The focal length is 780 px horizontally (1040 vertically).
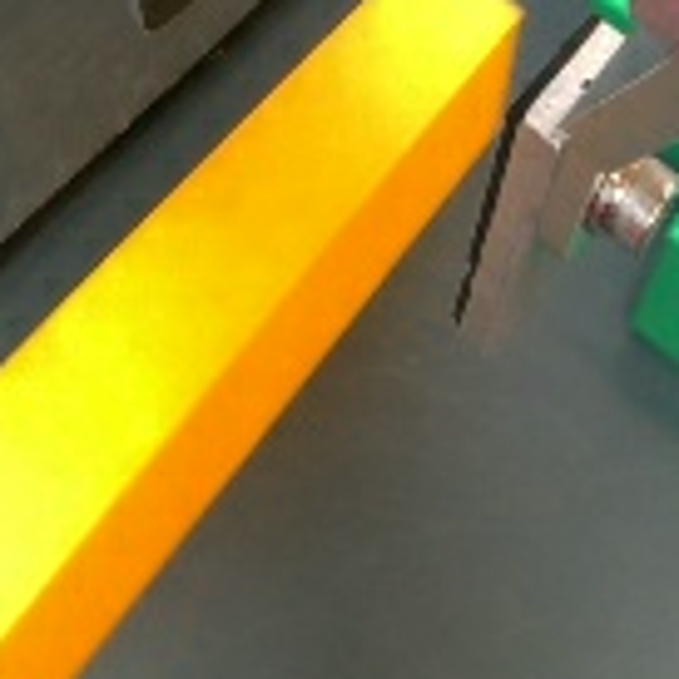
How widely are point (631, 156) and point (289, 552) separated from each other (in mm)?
112

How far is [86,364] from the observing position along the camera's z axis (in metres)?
0.164

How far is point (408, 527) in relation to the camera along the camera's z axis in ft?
0.634

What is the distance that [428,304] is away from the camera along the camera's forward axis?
0.734ft

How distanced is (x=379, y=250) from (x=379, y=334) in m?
0.018

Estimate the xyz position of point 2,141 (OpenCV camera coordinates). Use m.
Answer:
(-0.096, -0.042, 0.212)

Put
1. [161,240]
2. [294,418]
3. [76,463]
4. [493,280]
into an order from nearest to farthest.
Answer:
1. [493,280]
2. [76,463]
3. [161,240]
4. [294,418]

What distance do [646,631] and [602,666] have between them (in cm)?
1.3

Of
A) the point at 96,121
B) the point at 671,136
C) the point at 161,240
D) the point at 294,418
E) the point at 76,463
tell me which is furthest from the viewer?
the point at 96,121

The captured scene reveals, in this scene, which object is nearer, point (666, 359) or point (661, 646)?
point (661, 646)

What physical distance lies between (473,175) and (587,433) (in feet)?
0.237

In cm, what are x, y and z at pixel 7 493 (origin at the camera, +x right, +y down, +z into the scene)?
(-6.6, 2.3, 15.0)

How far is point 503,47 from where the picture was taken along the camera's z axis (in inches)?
8.86

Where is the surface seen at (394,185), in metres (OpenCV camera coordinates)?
(0.014, -0.030, 0.202)

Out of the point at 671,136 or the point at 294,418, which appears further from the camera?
the point at 294,418

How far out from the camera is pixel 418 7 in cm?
22.4

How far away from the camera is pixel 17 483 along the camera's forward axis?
0.496 ft

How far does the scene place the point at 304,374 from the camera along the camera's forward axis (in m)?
0.206

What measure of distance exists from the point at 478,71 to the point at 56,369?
0.128 metres

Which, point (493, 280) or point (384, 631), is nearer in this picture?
point (493, 280)

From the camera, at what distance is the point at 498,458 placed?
0.203 metres

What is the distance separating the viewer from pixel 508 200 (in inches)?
4.82

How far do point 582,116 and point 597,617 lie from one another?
0.109 metres
